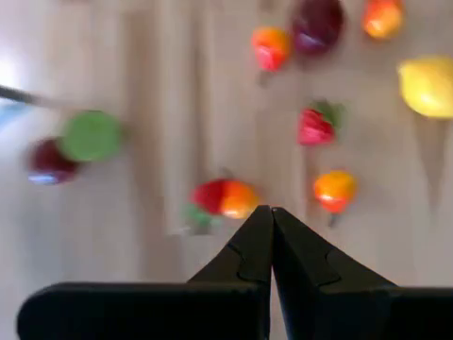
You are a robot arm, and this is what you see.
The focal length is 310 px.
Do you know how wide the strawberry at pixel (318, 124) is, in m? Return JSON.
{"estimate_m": 0.030}
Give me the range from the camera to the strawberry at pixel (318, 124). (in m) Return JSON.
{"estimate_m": 0.240}
